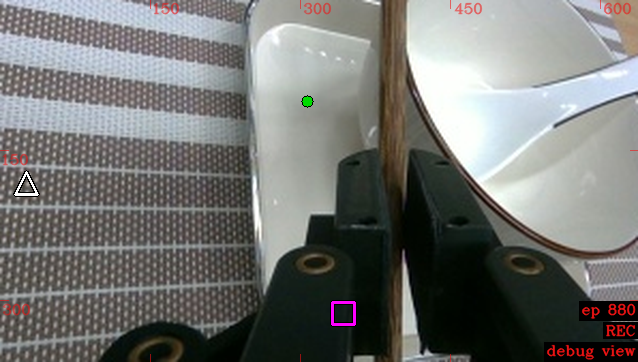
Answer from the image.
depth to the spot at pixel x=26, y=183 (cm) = 14.1
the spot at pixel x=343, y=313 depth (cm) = 6.1
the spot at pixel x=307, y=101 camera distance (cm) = 18.9
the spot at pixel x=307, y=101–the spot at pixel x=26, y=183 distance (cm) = 10.0
